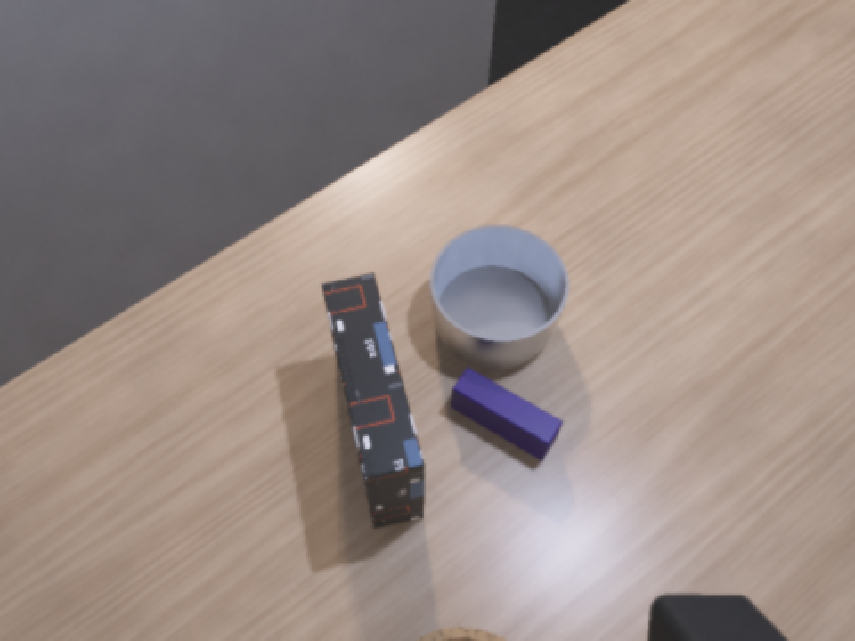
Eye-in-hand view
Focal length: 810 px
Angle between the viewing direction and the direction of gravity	30 deg
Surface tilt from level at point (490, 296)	0 deg
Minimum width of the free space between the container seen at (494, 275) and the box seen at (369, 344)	0.030 metres
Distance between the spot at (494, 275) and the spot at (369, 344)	0.127 metres
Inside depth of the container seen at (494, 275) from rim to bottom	0.033 metres
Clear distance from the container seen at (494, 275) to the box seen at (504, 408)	0.010 metres
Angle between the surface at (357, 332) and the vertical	90 deg
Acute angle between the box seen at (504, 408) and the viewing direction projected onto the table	59 deg
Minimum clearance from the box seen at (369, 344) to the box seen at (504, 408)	0.028 metres
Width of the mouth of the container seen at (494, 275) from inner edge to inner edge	0.068 metres
